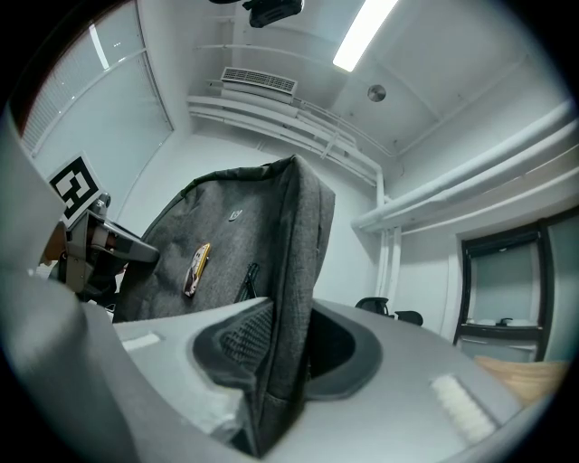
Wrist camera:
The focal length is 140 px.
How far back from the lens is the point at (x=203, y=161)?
About 150 cm.
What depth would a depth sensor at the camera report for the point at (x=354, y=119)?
About 152 cm.
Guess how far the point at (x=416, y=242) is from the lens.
About 121 cm.
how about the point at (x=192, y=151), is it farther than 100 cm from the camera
Yes.
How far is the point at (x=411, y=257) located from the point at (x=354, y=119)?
About 195 cm.
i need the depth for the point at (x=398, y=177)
About 149 cm.
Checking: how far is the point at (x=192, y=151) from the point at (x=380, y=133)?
About 270 cm.
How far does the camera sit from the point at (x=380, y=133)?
About 154 cm.
